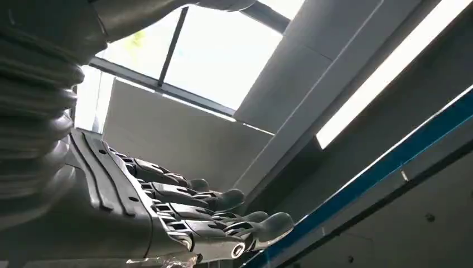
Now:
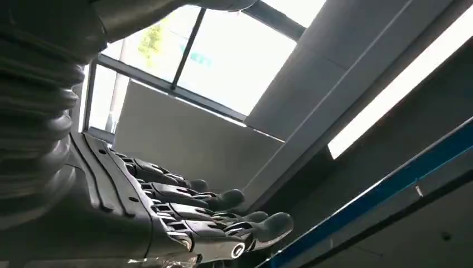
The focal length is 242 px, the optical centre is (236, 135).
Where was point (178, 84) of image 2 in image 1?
[164, 81]
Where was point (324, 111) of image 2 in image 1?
[312, 102]
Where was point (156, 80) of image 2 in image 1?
[142, 78]
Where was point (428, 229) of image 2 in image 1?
[414, 212]
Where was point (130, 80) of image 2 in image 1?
[115, 78]
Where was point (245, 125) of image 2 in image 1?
[234, 120]
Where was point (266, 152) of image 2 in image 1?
[255, 145]
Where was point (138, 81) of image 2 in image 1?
[123, 79]
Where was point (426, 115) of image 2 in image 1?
[409, 102]
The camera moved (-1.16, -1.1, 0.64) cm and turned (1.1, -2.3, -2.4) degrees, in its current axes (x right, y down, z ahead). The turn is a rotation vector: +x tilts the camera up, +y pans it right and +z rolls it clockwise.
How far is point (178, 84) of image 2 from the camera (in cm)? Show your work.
In image 1: (164, 81)
Lens distortion: small
Corrected for the turn = (164, 81) rotated by (-1.1, 2.3, 2.4) degrees = (177, 84)
Shift in x = 177 − 178 = -1 px, too small to triangulate
Depth by eye ≈ 308.3 cm
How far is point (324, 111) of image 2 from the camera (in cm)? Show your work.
In image 1: (312, 102)
Lens distortion: small
Corrected for the turn = (312, 102) rotated by (-1.1, 2.3, 2.4) degrees = (324, 110)
Shift in y = 110 − 111 = -1 px, too small to triangulate
Depth by eye ≈ 298.2 cm
